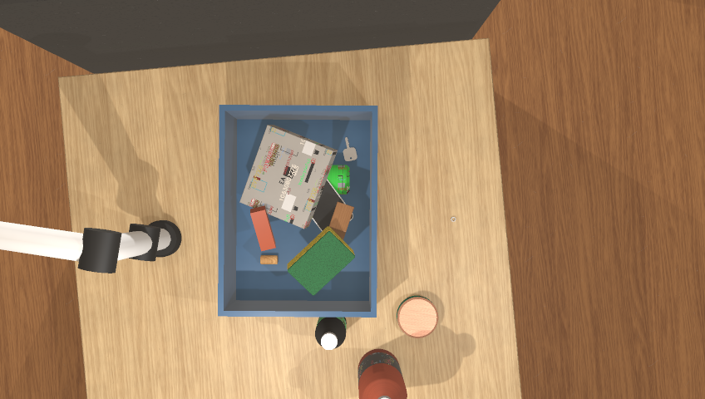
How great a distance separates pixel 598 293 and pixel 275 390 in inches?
46.26

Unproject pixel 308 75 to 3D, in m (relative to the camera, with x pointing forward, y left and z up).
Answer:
(1.737, 0.093, 0.260)

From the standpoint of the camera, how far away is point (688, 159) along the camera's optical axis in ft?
8.15

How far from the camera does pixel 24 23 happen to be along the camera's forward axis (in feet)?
4.85

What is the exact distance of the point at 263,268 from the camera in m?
1.73

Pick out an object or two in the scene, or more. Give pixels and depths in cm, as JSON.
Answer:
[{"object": "can", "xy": [417, 317], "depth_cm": 170.1}]

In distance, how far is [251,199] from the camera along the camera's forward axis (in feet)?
5.29

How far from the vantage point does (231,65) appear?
1737 mm

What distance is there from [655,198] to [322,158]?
1326 millimetres

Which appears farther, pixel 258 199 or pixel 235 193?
pixel 235 193

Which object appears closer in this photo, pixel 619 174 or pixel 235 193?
pixel 235 193

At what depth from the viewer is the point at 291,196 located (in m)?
1.60

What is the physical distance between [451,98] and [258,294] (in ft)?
1.89

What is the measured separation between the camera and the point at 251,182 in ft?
5.28

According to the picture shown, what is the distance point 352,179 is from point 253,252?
0.849 feet

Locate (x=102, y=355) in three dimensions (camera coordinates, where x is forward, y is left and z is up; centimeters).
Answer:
(173.5, 52.3, -32.6)

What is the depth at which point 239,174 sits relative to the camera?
173.4 cm

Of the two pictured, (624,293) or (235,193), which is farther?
(624,293)
